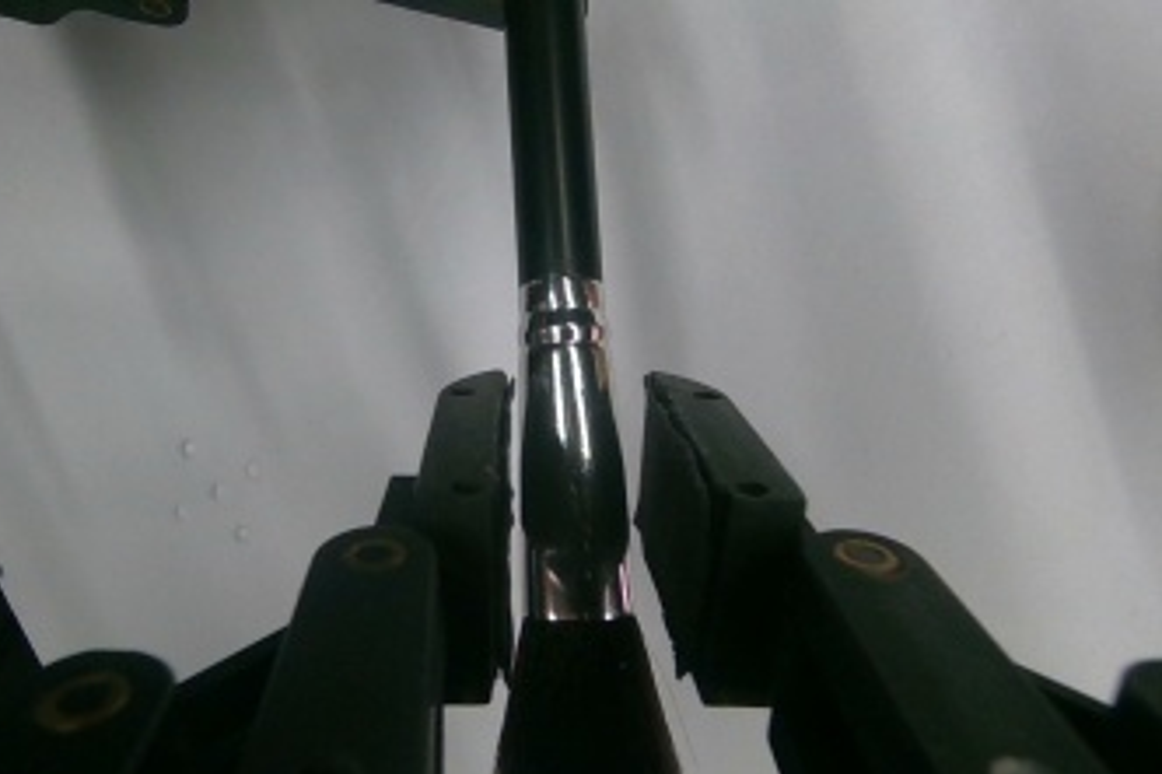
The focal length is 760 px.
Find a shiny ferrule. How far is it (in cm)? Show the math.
Location: (572, 474)
Opposite edges: (575, 281), (575, 618)
Apparent size = 618 - 281 = 337 px
Actual size ≈ 4.0 cm
Distance = focal length × actual size / apparent size = 760 × 4.0 / 337 = 9.0 cm
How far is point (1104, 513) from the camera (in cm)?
17.2
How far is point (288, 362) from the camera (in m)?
0.166
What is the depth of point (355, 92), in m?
0.159
